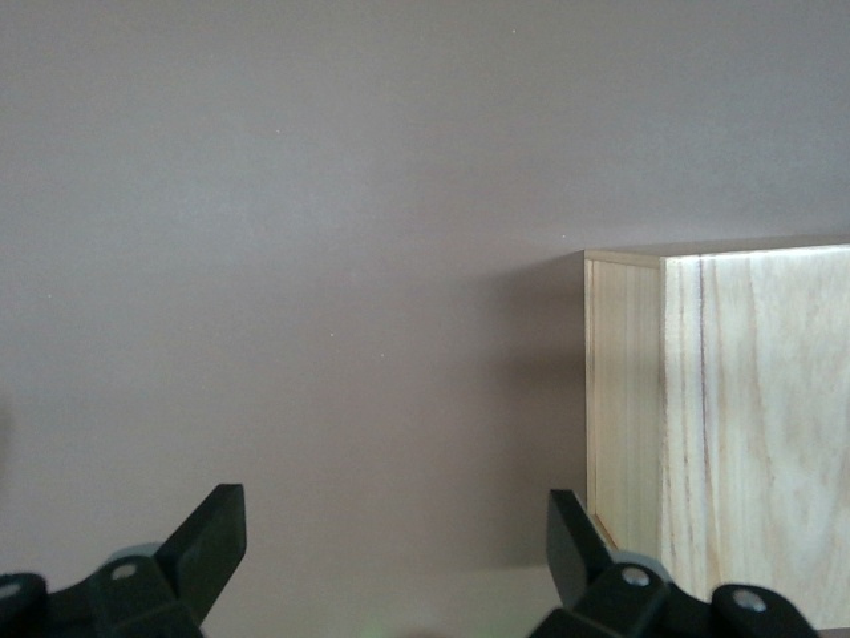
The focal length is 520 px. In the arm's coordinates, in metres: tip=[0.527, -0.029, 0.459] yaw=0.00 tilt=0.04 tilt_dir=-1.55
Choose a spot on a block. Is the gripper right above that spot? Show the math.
Block: at (719, 342)
Spot straight below the gripper: (420, 329)
Offset right in the picture: about 0.245 m
Offset up in the picture: about 0.012 m, ignoring height (the point only appears below the landing spot because of the viewpoint)
Picture right, in the arm's axes = (cos(yaw), sin(yaw)) = (cos(0.00), sin(0.00)) = (1.000, 0.000)
Picture up, in the arm's axes = (-sin(yaw), cos(yaw)) = (0.000, 1.000)
Move = offset right * picture right + offset up * picture up = 0.245 * (1.000, 0.000) + 0.012 * (0.000, 1.000) = (0.245, 0.012) m
New position = tip + move = (0.527, -0.029) + (0.245, 0.012) = (0.772, -0.017) m
Length of the move = sqrt(0.245^2 + 0.012^2) = 0.245 m
Lined up (within 0.02 m)? 0.245 >= 0.02, so no
